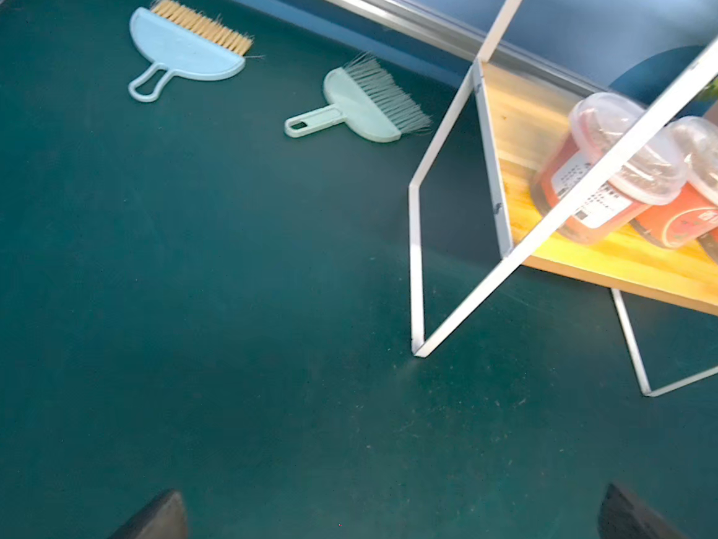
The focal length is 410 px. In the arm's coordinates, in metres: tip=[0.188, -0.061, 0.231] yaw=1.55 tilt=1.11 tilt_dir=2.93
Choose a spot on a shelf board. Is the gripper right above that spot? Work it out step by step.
Shelf board: at (522, 107)
Spot straight below the gripper: (267, 535)
Gap right in the picture ~ 0.138 m
Gap up in the picture ~ 0.271 m
Picture right, in the arm's axes = (cos(yaw), sin(yaw)) = (cos(1.55), sin(1.55)) = (0.021, 1.000)
Picture up, in the arm's axes = (-sin(yaw), cos(yaw)) = (-1.000, 0.021)
Move = gap right * picture right + gap up * picture up = 0.138 * (0.021, 1.000) + 0.271 * (-1.000, 0.021) = (-0.268, 0.144) m
Target = tip + move = (0.188, -0.061) + (-0.268, 0.144) = (-0.080, 0.083) m
Distance to move = sqrt((-0.268)**2 + 0.144**2) = 0.304 m
Lined up (within 0.02 m)? 0.304 >= 0.02, so no
